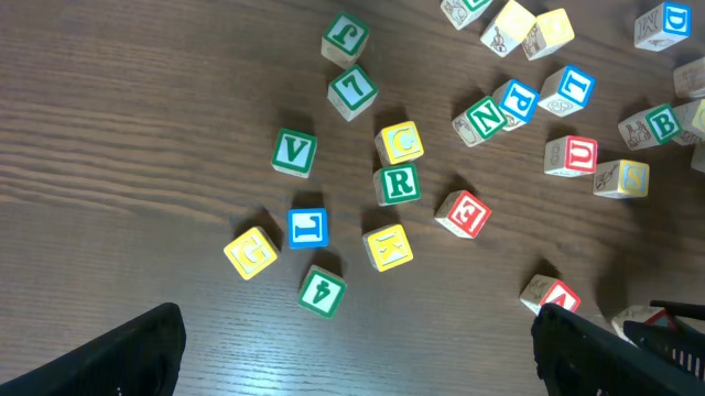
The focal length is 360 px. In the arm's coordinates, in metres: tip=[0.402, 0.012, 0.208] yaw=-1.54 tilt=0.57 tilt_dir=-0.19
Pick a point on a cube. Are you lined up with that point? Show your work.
Cube: pixel (250, 251)
Where the gripper would land: (319, 265)
Gap right in the image: about -0.052 m
Gap up in the image: about 0.011 m
Image right, in the arm's axes = (cos(yaw), sin(yaw)) = (cos(-1.54), sin(-1.54)) = (0.031, -1.000)
Image up, in the arm's axes = (-sin(yaw), cos(yaw)) = (1.000, 0.031)
Move = gap right * image right + gap up * image up = -0.052 * (0.031, -1.000) + 0.011 * (1.000, 0.031) = (0.009, 0.052) m
Goal = tip + move = (0.402, 0.012) + (0.009, 0.052) = (0.411, 0.064) m
Distance to move = sqrt(0.009^2 + 0.052^2) = 0.053 m
Lined up (within 0.02 m)? 0.053 >= 0.02, so no
